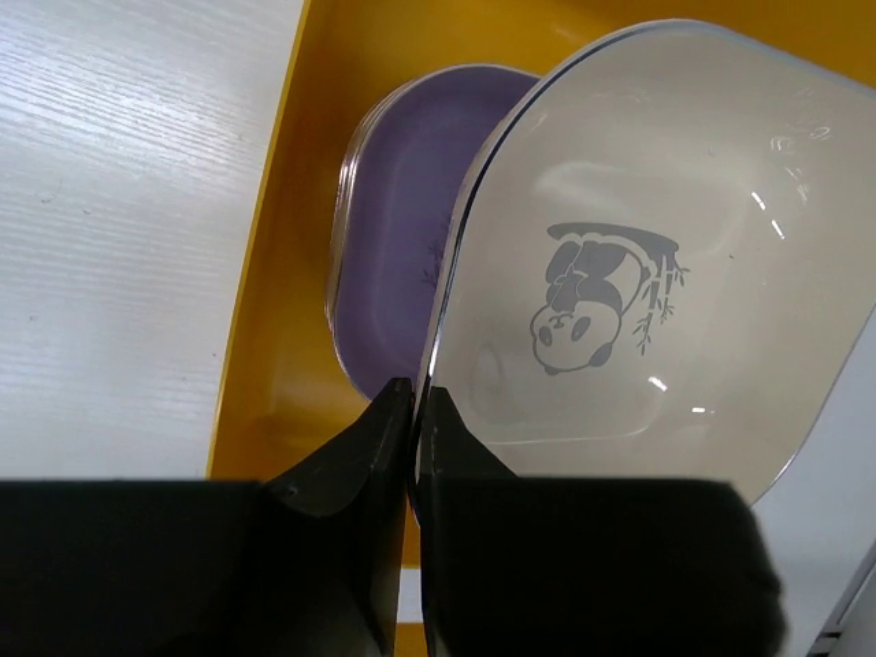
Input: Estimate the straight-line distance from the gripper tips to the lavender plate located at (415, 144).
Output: About 4.4 inches from the lavender plate located at (415, 144).
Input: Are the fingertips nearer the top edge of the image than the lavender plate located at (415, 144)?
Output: No.
